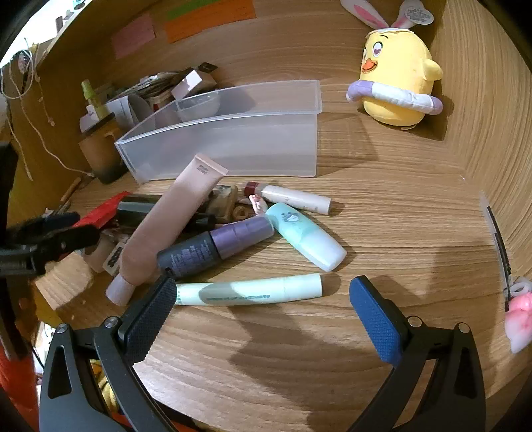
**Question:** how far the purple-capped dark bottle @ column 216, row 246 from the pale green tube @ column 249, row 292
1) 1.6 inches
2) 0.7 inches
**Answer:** 1

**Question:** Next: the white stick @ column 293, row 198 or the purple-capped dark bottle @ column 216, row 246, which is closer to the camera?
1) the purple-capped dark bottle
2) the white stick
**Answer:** 1

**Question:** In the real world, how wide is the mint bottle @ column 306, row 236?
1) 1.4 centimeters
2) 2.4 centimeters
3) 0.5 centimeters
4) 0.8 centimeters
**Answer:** 2

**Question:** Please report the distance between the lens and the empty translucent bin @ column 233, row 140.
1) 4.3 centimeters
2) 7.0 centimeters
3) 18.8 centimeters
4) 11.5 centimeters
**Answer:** 3

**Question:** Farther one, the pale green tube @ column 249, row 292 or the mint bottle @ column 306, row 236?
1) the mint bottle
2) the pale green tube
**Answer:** 1

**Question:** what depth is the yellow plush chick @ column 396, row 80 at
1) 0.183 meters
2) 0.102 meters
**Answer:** 1

